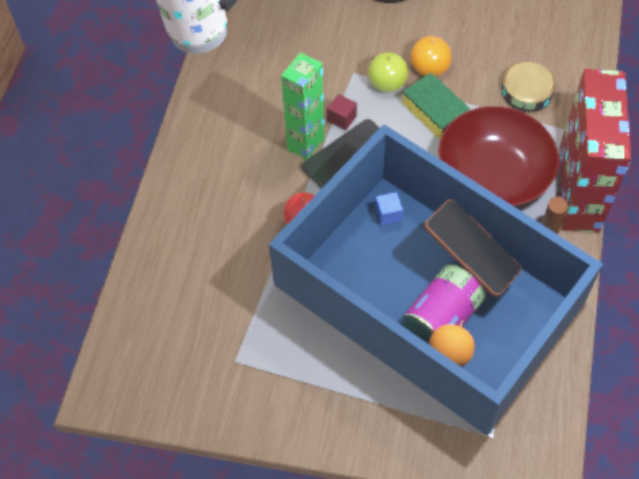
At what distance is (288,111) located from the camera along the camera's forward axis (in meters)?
1.53

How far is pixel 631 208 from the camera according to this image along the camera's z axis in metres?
2.47

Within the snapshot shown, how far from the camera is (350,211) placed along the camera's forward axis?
1.55 meters

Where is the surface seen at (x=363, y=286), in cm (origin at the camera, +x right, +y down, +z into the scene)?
(6.5, 7.0, 149.6)

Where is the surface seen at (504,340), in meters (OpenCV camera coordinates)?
(0.265, 0.146, 1.446)

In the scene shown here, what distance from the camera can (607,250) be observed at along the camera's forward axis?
2.41 meters

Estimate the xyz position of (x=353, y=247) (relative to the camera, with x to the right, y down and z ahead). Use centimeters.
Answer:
(5.2, 1.2, 152.9)

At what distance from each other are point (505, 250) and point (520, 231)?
73 mm

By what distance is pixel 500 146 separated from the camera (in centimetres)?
161.5

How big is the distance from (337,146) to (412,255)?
0.23m

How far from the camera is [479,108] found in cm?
160.1

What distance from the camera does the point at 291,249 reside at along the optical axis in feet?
4.74

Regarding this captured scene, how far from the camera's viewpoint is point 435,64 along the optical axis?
165.0 centimetres

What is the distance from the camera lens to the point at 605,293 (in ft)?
7.72
